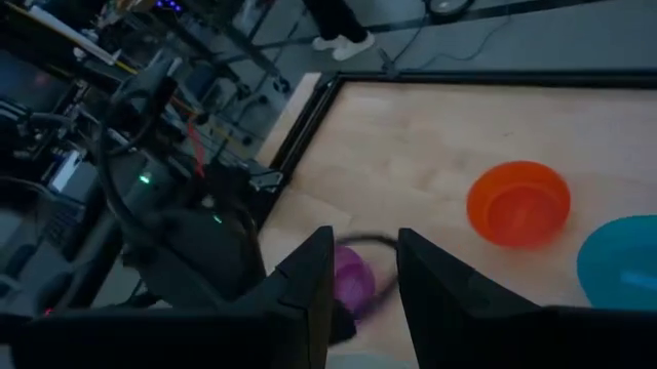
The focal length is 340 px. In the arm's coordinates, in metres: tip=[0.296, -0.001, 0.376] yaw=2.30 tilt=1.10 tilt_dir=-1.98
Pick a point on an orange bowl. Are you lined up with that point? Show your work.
Orange bowl: pixel (518, 196)
Going straight down, the gripper lands at: (566, 356)
Error right in the picture ≈ 0.009 m, after correcting for the viewing angle (in raw pixels, the point is left of the landing spot)
Error up in the picture ≈ 0.199 m
Picture right, in the arm's axes = (cos(yaw), sin(yaw)) = (cos(2.30), sin(2.30)) = (-0.666, 0.746)
Picture up, in the arm's axes = (-sin(yaw), cos(yaw)) = (-0.746, -0.666)
Move = error right · picture right + error up · picture up = 0.009 · (-0.666, 0.746) + 0.199 · (-0.746, -0.666) = (-0.154, -0.126) m
Target = tip + move = (0.296, -0.001) + (-0.154, -0.126) = (0.142, -0.127) m
Distance to move = √((-0.154)² + (-0.126)²) = 0.199 m
Lined up (within 0.02 m)? 0.199 ≥ 0.02, so no
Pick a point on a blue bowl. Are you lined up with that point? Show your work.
Blue bowl: pixel (617, 257)
Going straight down, the gripper lands at: (566, 356)
Error right in the picture ≈ 0.080 m
Error up in the picture ≈ 0.092 m
Picture right, in the arm's axes = (cos(yaw), sin(yaw)) = (cos(2.30), sin(2.30)) = (-0.666, 0.746)
Picture up, in the arm's axes = (-sin(yaw), cos(yaw)) = (-0.746, -0.666)
Move = error right · picture right + error up · picture up = 0.080 · (-0.666, 0.746) + 0.092 · (-0.746, -0.666) = (-0.122, -0.002) m
Target = tip + move = (0.296, -0.001) + (-0.122, -0.002) = (0.174, -0.003) m
Distance to move = √((-0.122)² + (-0.002)²) = 0.122 m
Lined up (within 0.02 m)? 0.122 ≥ 0.02, so no
